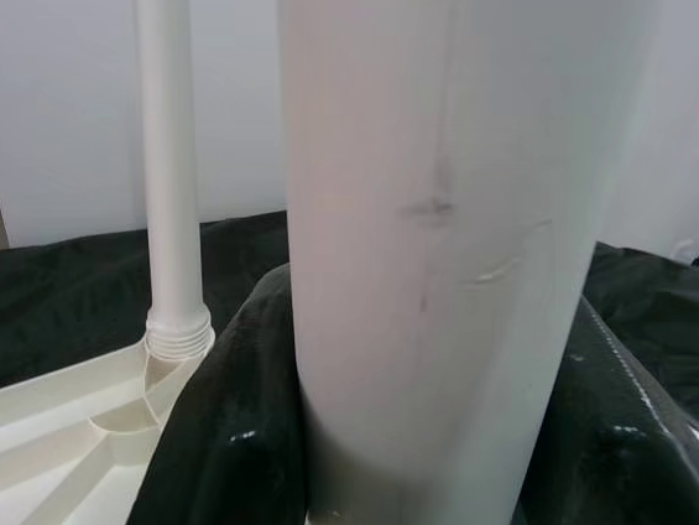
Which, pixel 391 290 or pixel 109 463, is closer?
pixel 391 290

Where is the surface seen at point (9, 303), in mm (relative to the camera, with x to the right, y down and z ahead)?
(-312, 38, 463)

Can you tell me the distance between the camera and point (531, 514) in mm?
64

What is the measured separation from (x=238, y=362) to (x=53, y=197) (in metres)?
0.50

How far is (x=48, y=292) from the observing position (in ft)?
1.58

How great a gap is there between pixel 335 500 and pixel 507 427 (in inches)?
0.95

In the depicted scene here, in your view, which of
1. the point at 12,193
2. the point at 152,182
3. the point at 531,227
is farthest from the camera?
the point at 12,193

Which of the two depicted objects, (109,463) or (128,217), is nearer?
(109,463)

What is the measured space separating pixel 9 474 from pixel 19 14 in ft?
1.15

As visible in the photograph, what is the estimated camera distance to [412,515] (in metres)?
0.06

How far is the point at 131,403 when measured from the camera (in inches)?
14.44

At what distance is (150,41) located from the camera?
0.802ft

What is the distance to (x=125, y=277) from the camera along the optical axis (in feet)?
1.69

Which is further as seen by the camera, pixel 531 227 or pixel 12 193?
pixel 12 193

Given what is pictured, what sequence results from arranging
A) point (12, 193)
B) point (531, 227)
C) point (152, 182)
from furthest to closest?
point (12, 193) > point (152, 182) > point (531, 227)

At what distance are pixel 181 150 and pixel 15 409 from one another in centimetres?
22.8

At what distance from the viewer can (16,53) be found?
16.39 inches

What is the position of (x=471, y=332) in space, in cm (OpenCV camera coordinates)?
(1.3, 0.7, 5.3)

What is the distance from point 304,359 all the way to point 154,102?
23.8 cm

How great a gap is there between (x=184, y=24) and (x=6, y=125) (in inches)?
11.06

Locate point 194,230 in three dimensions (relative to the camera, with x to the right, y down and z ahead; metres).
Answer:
(-0.093, -0.019, 0.305)

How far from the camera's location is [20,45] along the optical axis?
415 mm

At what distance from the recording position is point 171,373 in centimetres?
32.9
